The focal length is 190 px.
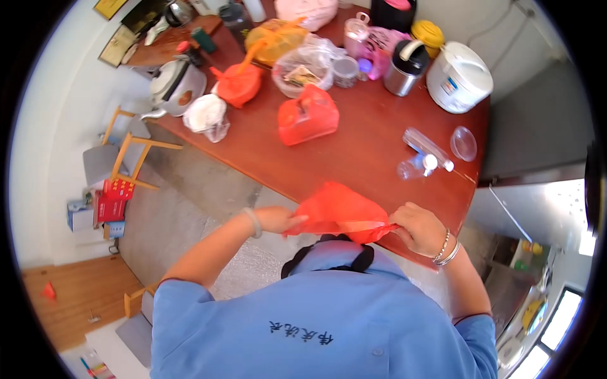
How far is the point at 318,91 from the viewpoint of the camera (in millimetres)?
472

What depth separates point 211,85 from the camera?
636 millimetres

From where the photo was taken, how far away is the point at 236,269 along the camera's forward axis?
141.5 centimetres

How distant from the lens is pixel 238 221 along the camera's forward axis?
341 millimetres

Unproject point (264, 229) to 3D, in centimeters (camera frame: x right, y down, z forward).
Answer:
(-8.1, 7.8, 37.4)

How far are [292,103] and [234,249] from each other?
406 millimetres

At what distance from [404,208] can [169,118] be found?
1012 mm

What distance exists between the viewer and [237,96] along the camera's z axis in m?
0.571

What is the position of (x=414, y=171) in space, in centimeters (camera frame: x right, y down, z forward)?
(34.7, -6.0, 55.0)

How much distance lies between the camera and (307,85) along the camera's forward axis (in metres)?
0.475

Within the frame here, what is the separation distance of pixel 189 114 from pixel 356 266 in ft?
2.364

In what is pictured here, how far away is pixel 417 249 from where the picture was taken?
0.279 meters

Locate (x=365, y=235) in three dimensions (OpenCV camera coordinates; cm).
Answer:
(13.0, 10.1, 40.5)

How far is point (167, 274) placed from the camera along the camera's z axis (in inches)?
9.98

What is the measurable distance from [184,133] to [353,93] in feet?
2.380

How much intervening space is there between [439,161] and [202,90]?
95.4cm

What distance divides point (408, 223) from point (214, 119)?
0.641 m

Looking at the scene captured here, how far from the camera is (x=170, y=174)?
1.535m
